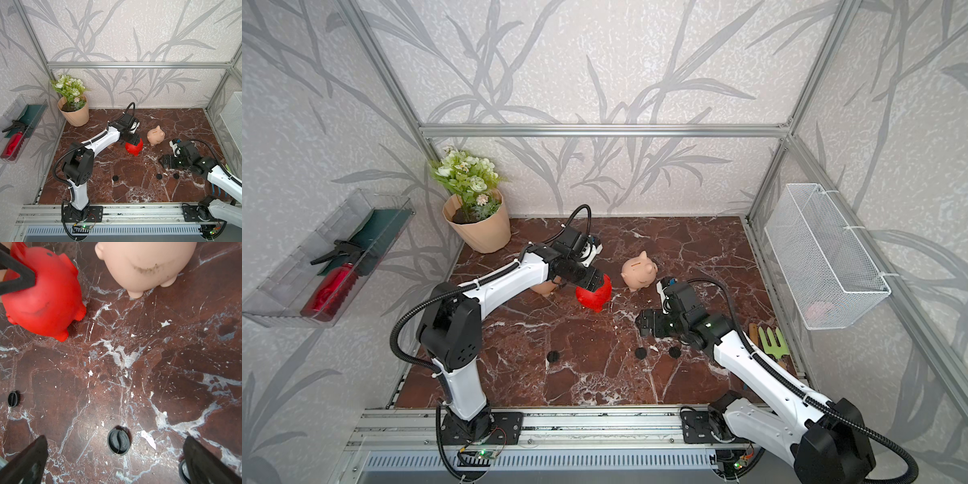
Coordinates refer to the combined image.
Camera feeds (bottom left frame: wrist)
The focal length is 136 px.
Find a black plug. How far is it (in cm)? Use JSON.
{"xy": [118, 442], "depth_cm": 21.0}
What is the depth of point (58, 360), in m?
0.27
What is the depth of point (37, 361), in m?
0.29
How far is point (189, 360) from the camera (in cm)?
18.5
